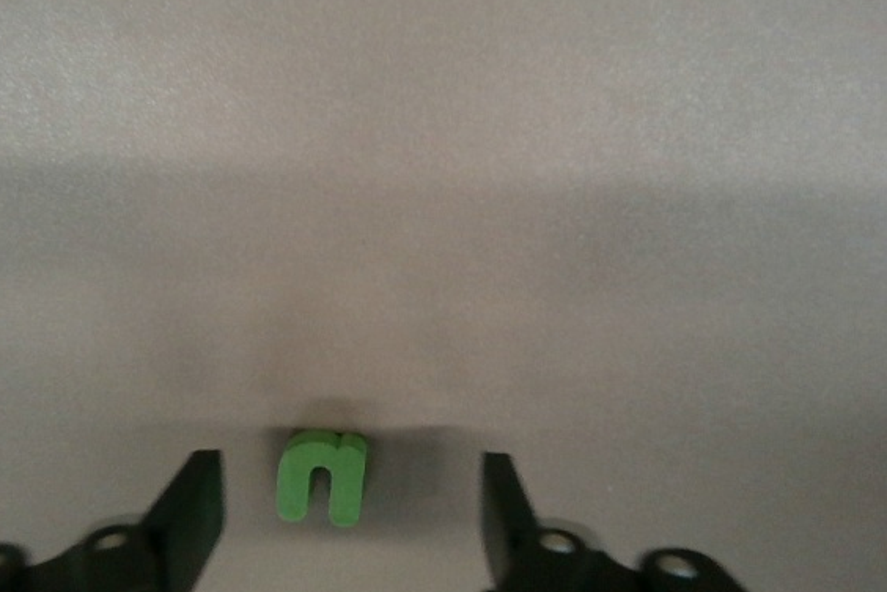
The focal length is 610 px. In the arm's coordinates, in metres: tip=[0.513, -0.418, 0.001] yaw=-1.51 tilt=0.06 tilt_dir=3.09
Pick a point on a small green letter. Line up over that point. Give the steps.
Small green letter: pixel (340, 452)
Spot straight below the gripper: (350, 500)
Offset right in the picture ≈ -0.002 m
Offset up in the picture ≈ 0.013 m
Picture right, in the arm's axes = (cos(yaw), sin(yaw)) = (cos(-1.51), sin(-1.51)) = (0.061, -0.998)
Picture up, in the arm's axes = (-sin(yaw), cos(yaw)) = (0.998, 0.061)
Move = offset right × picture right + offset up × picture up = -0.002 × (0.061, -0.998) + 0.013 × (0.998, 0.061) = (0.013, 0.003) m
Target = tip + move = (0.513, -0.418) + (0.013, 0.003) = (0.526, -0.415) m
Length of the move = √(0.013² + 0.003²) = 0.013 m
Lined up already (within 0.02 m)? 0.013 < 0.02, so yes
